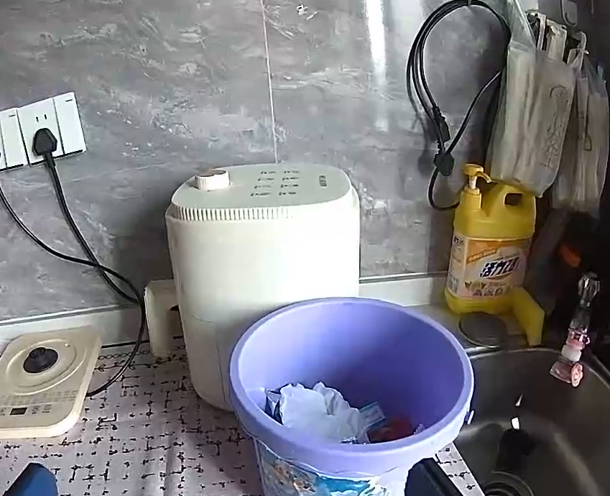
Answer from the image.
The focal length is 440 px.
Q1. Is the steel sink at pixel [560, 441] nearer the camera than the cream air fryer at pixel [266, 269], or is it the reverse?
A1. the cream air fryer

Q2. Are the camera and the point at [396, 296] separated by more than 20 in?
A2. yep

Q3. camera to the point at [490, 290] distance pls
I need it in inches.
A3. 26.3 in

Q4. Calculate the distance from the point at [205, 305] to the cream air fryer at pixel [266, 269]. I need it in inches.
A4. 3.1 in

Q5. Checking: how far is the point at [465, 372] from my camera right now? I need it in inches.
A5. 12.6 in

Q6. what depth is the point at [349, 95] at
I need it in inches.
A6. 23.6 in

Q7. What's the z-distance of the purple bucket at pixel [343, 427] from the camera? I need it in inches.
A7. 14.1 in

